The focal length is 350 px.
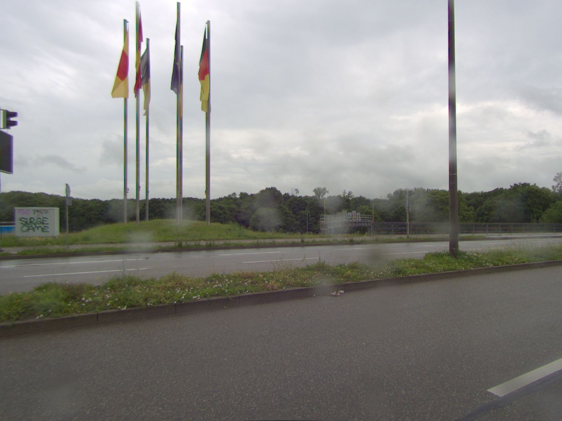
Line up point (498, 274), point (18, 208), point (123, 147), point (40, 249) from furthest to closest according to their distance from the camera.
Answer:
point (123, 147) > point (18, 208) > point (40, 249) > point (498, 274)

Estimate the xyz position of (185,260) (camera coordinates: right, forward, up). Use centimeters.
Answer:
(-310, 1135, -159)

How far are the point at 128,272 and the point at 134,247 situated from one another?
37.4 feet

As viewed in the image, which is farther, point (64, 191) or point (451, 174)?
point (64, 191)

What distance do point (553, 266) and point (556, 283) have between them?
9.69 ft

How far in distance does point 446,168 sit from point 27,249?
16878 millimetres

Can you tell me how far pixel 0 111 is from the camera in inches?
597

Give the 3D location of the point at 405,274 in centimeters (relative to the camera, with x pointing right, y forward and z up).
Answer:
(272, 752, -136)

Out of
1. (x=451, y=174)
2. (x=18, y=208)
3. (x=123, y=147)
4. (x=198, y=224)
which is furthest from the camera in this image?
(x=123, y=147)

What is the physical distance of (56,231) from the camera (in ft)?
68.5

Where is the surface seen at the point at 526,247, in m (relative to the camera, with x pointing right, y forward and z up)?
(8.35, 11.62, -1.19)

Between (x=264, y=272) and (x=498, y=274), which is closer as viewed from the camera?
(x=264, y=272)

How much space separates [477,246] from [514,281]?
3.47m

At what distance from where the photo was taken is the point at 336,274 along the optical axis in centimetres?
685

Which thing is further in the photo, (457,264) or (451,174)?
(451,174)

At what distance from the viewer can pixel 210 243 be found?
1844cm

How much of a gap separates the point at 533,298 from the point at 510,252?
5476mm

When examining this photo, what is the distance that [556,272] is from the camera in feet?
28.2

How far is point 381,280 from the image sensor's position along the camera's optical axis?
709cm

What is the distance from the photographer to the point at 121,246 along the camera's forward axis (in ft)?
54.2

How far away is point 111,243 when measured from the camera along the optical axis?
1667 centimetres

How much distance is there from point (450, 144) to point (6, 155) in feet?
59.5

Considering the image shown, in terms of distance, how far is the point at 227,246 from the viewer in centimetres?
1877
